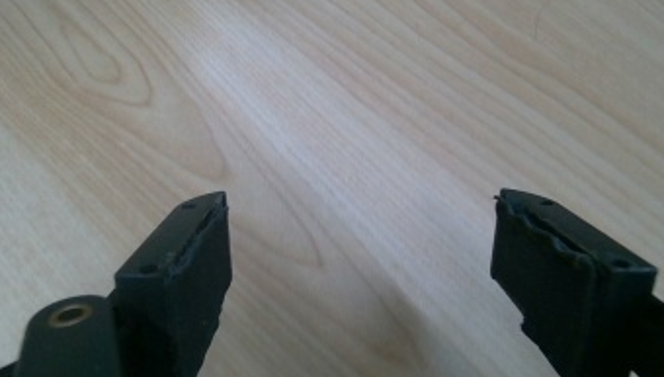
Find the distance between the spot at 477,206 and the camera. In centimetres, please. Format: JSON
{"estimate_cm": 14.5}

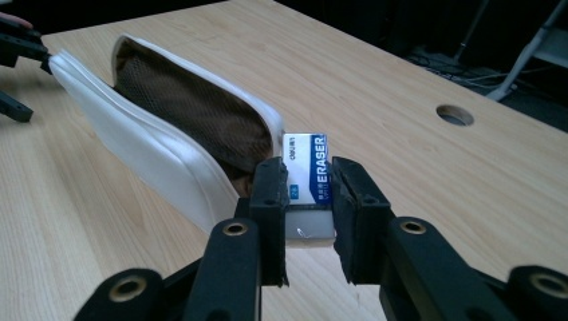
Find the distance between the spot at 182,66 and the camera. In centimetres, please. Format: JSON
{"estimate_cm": 26.1}

